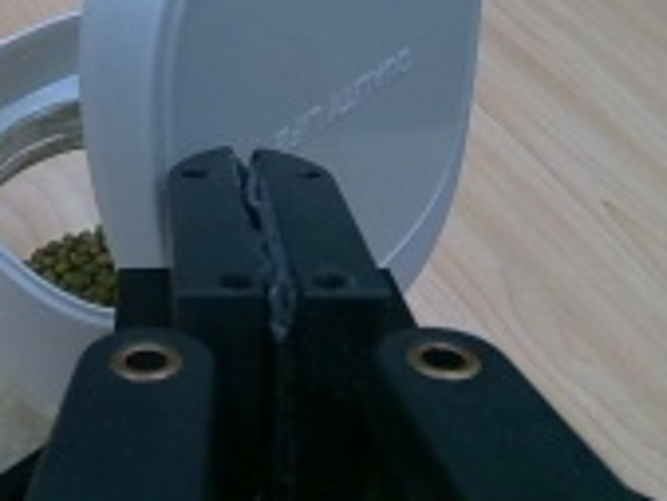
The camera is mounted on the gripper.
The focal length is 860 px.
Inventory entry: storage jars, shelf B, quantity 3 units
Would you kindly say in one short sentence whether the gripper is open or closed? The gripper is closed, or nearly so.
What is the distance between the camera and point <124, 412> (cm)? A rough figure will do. 6 cm
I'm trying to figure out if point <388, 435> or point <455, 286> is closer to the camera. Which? Point <388, 435>
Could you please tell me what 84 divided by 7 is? It is 12.
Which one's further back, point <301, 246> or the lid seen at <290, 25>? The lid seen at <290, 25>
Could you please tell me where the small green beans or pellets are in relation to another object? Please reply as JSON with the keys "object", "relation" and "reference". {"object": "small green beans or pellets", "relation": "in", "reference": "round container"}
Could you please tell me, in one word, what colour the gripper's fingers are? Black
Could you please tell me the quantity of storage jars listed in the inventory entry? 3 units
